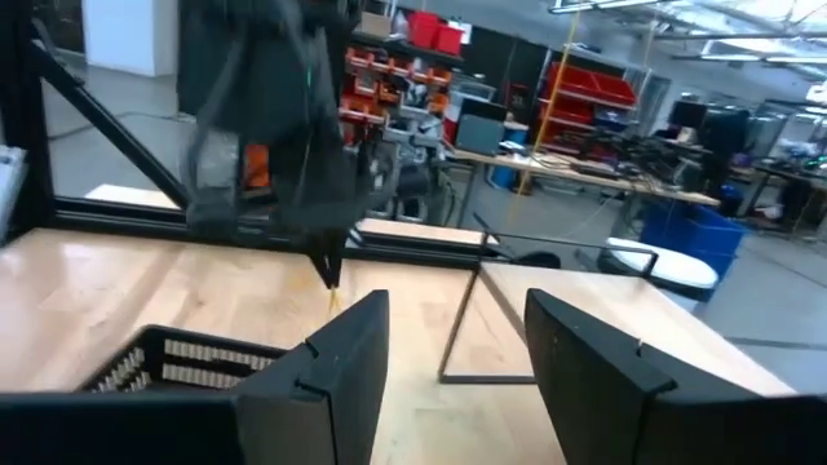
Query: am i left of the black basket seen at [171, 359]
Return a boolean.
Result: false
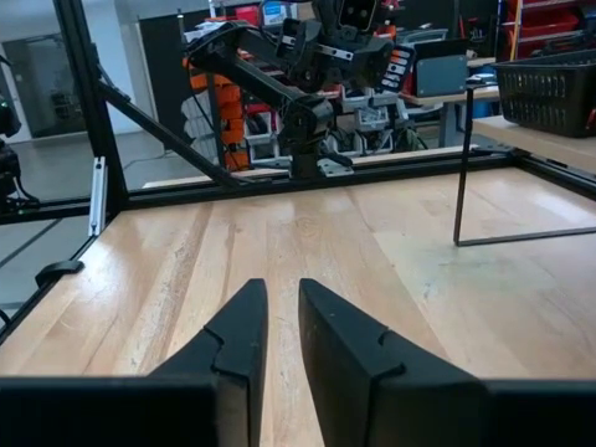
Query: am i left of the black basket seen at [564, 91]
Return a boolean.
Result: true
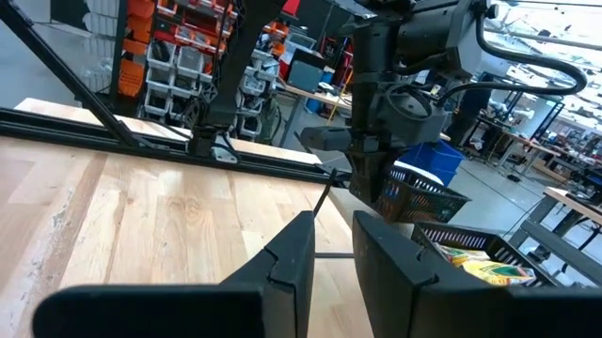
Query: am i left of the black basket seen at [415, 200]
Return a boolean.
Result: true
